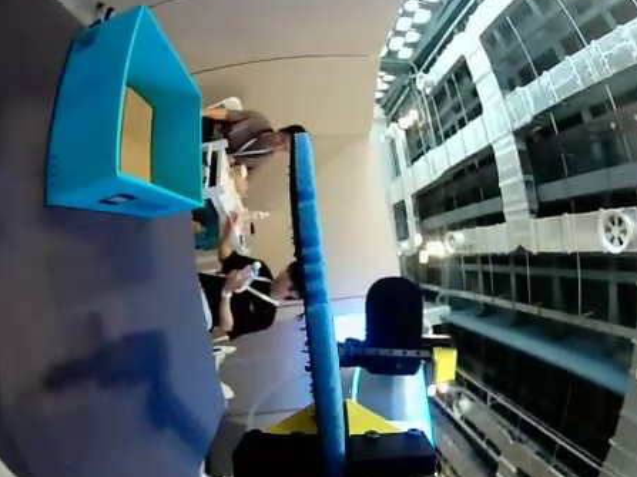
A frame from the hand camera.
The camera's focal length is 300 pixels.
Give the depth of point (342, 77) relative to the camera. 2.22 meters
Say how far point (342, 77) is from point (539, 207). 3.71 meters
I need the actual distance from point (445, 184) to point (144, 239), not the on-screen one. 6.32 meters
Estimate how far from the lens point (539, 207) is. 3.83 meters
How far away does point (144, 239) sit from the point where this was shot? 0.60 meters
i need the depth for point (580, 285) 3.23 meters
Next, the distance between point (181, 432) and point (590, 305). 5.01 meters
Find the depth of point (445, 184). 6.00 meters
